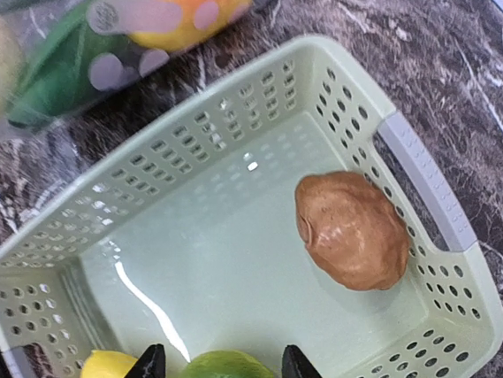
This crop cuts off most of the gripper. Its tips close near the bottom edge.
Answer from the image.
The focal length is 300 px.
[INFO] left-right and up-down from the gripper axis to the dark green vegetable at (55, 86): Left 121mm / up 86mm.
[INFO] Up/down (gripper camera) from the gripper's centerline to the lemon at (105, 368): Down.
[INFO] side offset from the jaws to the lemon at (105, 368): Left 86mm.
[INFO] gripper advance needed to reach the dark green vegetable at (55, 86): 139mm.
